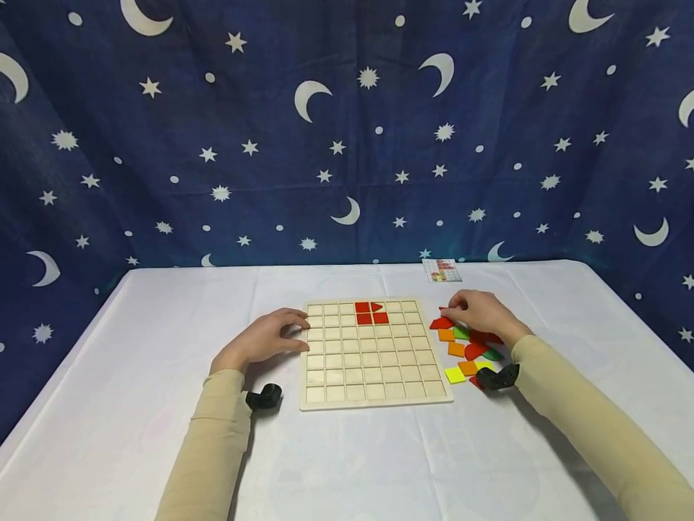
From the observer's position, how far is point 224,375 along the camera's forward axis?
431 mm

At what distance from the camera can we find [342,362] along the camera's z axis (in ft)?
1.782

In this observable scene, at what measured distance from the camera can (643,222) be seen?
0.647 metres

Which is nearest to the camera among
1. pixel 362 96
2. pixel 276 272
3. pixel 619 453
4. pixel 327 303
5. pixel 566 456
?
pixel 619 453

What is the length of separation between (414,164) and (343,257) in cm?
25.8

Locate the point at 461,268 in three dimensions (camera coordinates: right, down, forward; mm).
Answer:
(247, 20, 737)

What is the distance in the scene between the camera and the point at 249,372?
538 mm

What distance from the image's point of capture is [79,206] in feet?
1.948

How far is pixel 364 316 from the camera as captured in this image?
24.34 inches

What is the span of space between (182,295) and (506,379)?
583 mm

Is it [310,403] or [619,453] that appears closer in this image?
[619,453]

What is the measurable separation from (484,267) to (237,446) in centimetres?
59.5

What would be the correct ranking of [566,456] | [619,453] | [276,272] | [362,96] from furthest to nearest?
[276,272] > [362,96] > [566,456] > [619,453]

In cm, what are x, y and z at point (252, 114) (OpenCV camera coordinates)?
(-15.4, -26.2, 54.6)

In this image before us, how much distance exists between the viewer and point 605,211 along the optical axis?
2.317 ft

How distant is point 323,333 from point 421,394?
192mm

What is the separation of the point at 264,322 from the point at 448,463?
32.2 centimetres

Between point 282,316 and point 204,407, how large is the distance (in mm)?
180

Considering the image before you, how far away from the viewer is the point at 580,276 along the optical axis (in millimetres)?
730

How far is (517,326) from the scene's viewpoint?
19.40 inches

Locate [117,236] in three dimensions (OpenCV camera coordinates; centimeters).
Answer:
(-46.5, -5.3, 67.5)

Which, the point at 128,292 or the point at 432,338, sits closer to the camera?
the point at 432,338
